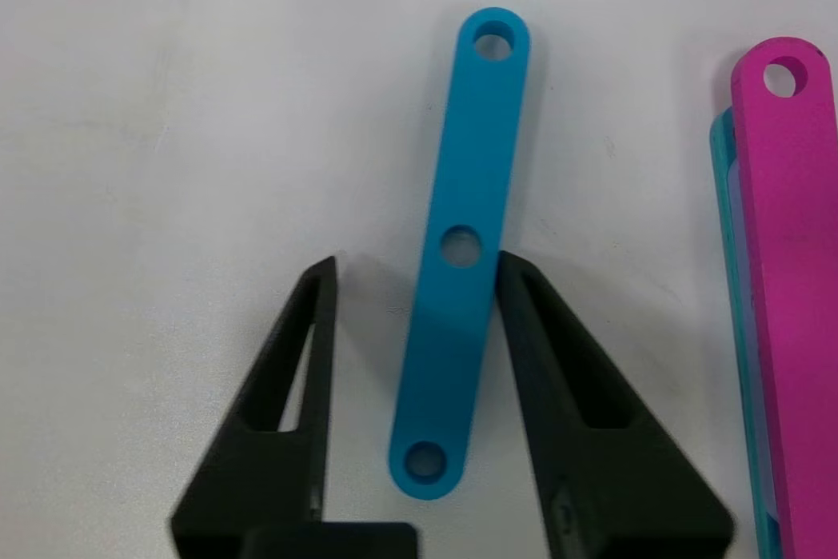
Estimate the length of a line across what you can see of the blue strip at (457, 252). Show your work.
Physical span ≈ 1.8 cm
Endpoints: (424, 247), (496, 259)
Span in pixels = √((496 − 424)² + (259 − 247)²) = 73 px
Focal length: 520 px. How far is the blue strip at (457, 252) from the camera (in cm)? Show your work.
Depth = focal length × physical span / span in pixels = 520 × 1.8 / 73 = 12.8 cm
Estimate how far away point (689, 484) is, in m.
0.080
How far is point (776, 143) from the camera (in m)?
0.117
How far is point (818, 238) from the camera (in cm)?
11.5
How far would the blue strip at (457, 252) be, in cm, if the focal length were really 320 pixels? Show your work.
Depth = focal length × physical span / span in pixels = 320 × 1.8 / 73 = 7.9 cm
